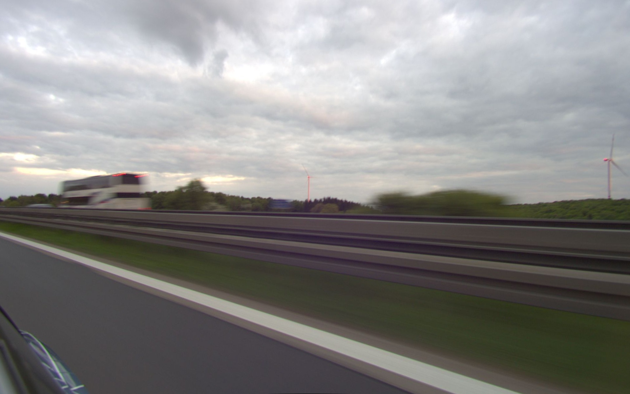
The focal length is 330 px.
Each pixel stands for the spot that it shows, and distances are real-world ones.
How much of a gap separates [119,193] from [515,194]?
94.5 ft

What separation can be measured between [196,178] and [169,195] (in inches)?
146

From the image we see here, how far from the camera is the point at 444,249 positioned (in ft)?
18.5

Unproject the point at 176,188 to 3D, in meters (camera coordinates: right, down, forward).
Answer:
(-16.10, -0.89, 39.38)

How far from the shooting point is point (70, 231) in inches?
524

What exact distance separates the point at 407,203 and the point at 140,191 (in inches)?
816

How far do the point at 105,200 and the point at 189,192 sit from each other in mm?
12369

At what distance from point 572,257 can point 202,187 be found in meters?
40.3

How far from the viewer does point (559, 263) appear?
4.57 meters

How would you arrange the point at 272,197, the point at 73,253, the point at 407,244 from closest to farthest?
1. the point at 407,244
2. the point at 73,253
3. the point at 272,197

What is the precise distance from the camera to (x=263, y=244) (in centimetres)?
1206

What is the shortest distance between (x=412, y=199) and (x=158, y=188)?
20.6 metres

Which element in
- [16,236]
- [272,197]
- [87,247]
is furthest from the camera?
[272,197]

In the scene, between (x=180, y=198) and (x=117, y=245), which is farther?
(x=180, y=198)

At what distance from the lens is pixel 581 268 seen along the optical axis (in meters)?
4.61

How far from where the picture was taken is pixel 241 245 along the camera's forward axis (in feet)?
39.8

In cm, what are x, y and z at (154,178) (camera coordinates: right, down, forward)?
(-1301, -143, 2728)

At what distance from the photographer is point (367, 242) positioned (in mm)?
6311

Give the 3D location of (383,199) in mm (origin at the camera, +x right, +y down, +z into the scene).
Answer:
(4905, 231, 21846)

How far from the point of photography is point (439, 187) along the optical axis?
22269 millimetres

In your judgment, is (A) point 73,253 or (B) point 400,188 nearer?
(A) point 73,253

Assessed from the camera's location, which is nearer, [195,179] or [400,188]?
[400,188]

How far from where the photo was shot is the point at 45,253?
30.9 feet
